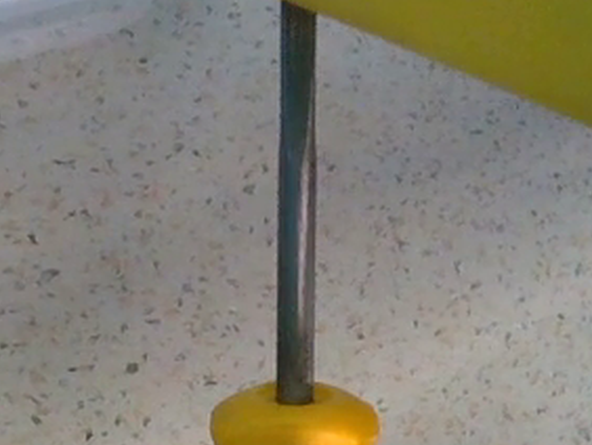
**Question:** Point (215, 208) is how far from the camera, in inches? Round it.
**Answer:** 10 in

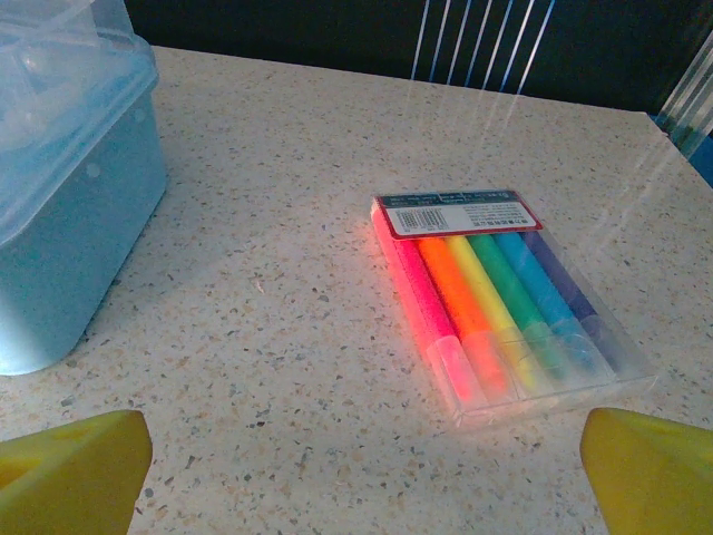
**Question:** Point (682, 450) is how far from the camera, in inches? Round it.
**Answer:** 3 in

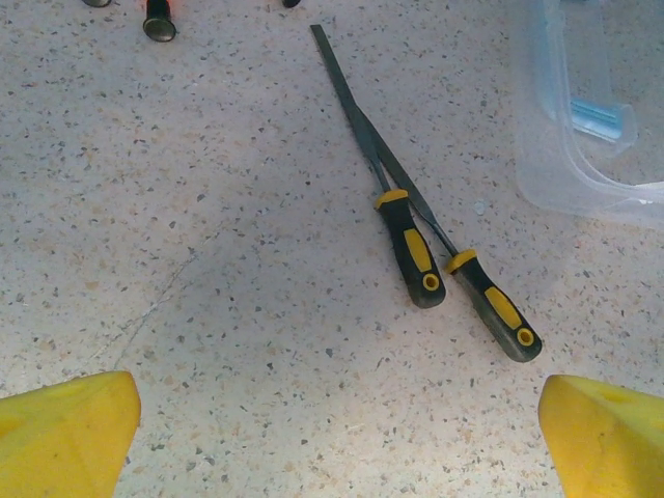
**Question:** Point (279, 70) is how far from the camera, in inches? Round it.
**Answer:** 9 in

